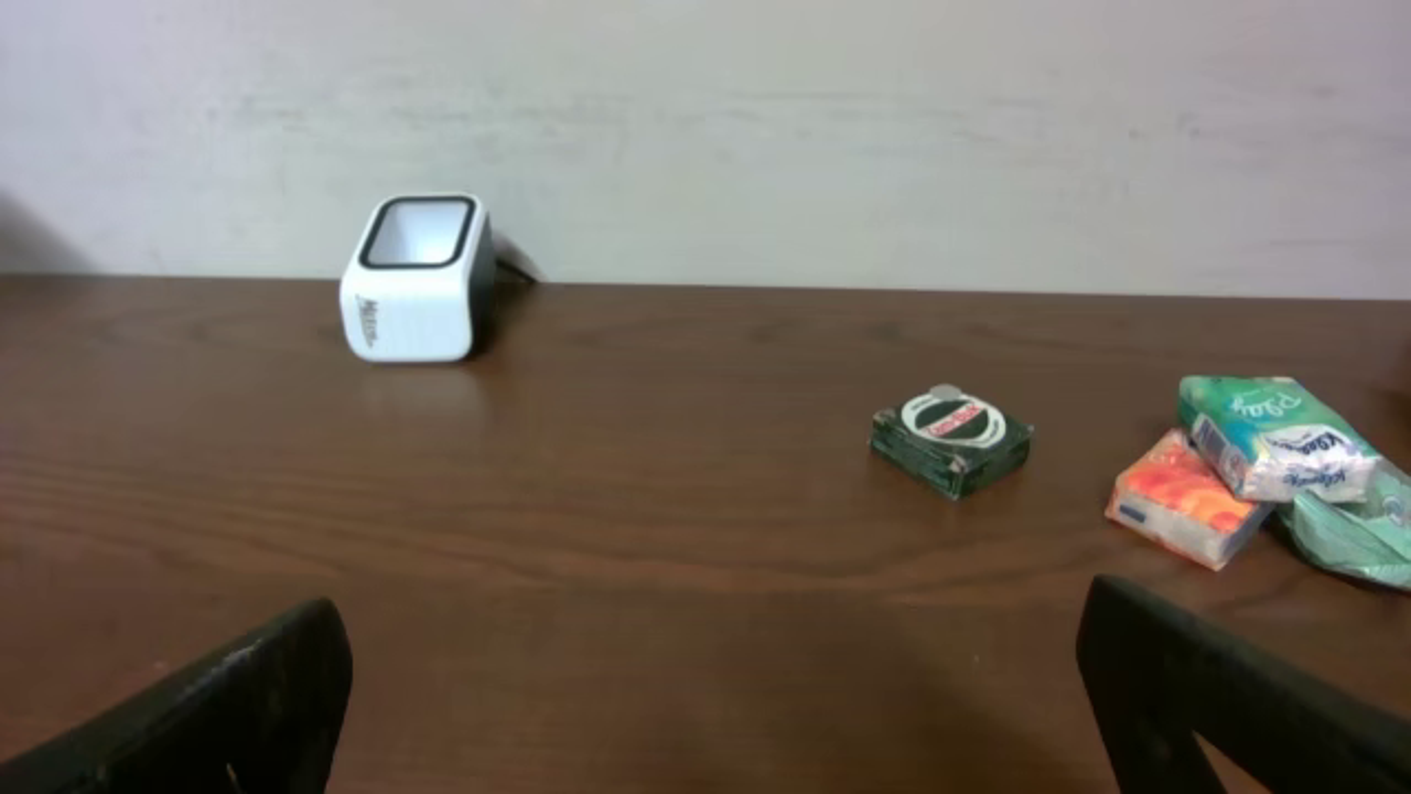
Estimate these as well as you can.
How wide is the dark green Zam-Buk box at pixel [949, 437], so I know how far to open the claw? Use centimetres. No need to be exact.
7 cm.
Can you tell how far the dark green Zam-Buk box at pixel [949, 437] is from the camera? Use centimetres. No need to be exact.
38 cm.
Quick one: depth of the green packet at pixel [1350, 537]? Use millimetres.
316 mm.
